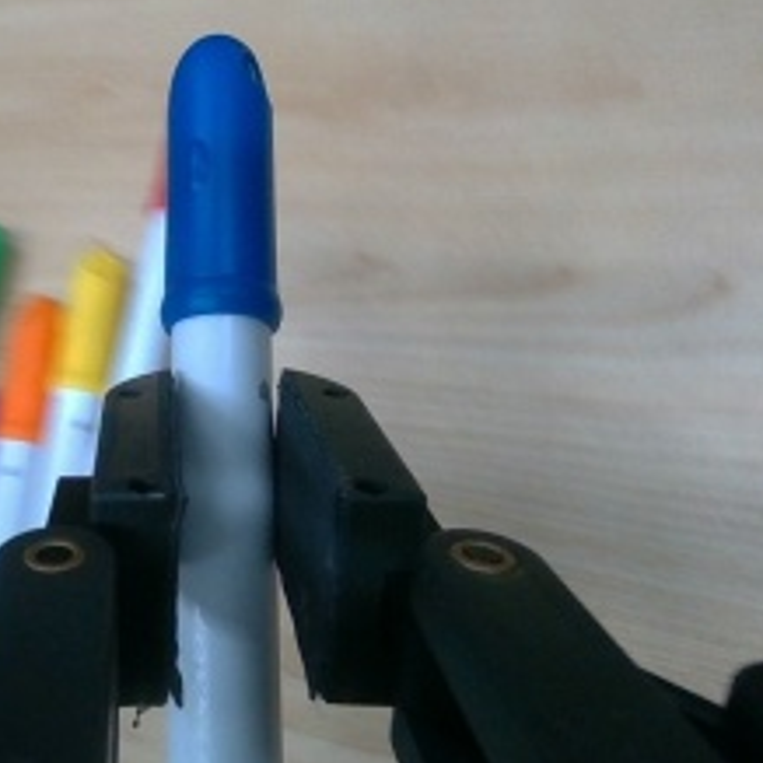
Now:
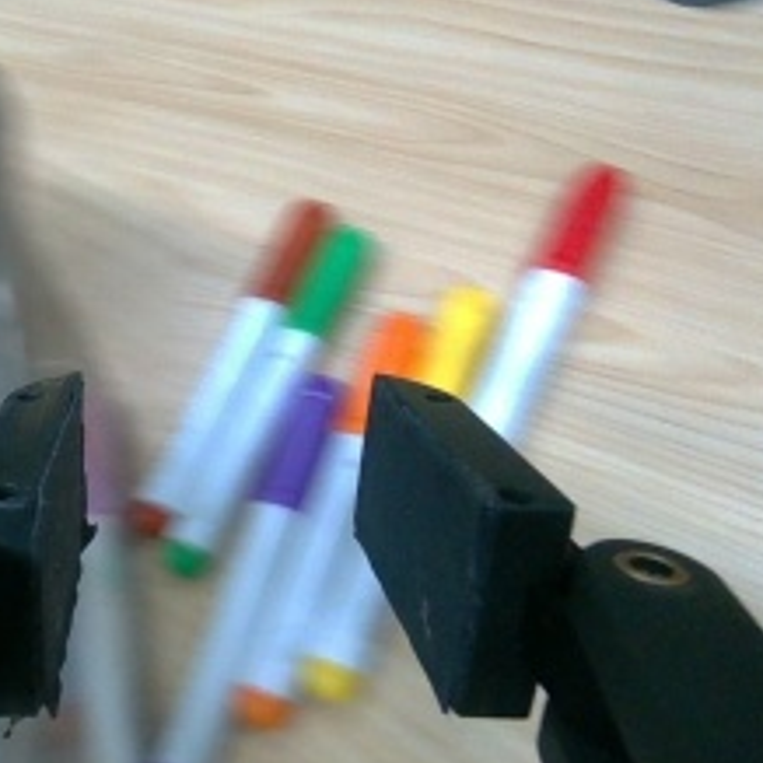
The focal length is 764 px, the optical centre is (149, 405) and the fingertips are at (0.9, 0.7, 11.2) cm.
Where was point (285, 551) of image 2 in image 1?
out of view
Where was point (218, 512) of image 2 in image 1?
out of view
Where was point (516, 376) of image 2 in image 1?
[146, 331]
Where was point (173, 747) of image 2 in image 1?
out of view
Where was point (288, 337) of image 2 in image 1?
out of view
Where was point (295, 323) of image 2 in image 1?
out of view
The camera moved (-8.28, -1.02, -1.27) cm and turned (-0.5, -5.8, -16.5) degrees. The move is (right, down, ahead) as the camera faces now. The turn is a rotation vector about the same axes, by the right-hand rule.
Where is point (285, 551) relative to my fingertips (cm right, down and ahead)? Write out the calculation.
Match in image 1: out of view, so can't triangulate
Estimated depth ≈ 22.8 cm
Right of the camera = (x − centre x) × depth / focal length = (285 − 149) × 22.8 / 764 = 4.1 cm
Down from the camera = (y − centre y) × depth / focal length = (551 − 405) × 22.8 / 764 = 4.4 cm
From the fingertips = (right, down, depth) − fingertips = (4.1, 4.4, 22.8) − (0.9, 0.7, 11.2) = (3.2, 3.7, 11.6) cm
Between the fingers? no
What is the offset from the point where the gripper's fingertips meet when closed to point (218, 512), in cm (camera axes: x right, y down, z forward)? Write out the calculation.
Match in image 1: out of view, so can't triangulate
Estimated depth ≈ 23.8 cm
Right of the camera = (x − centre x) × depth / focal length = (218 − 149) × 23.8 / 764 = 2.1 cm
Down from the camera = (y − centre y) × depth / focal length = (512 − 405) × 23.8 / 764 = 3.3 cm
From the fingertips = (right, down, depth) − fingertips = (2.1, 3.3, 23.8) − (0.9, 0.7, 11.2) = (1.2, 2.6, 12.6) cm
Between the fingers? no
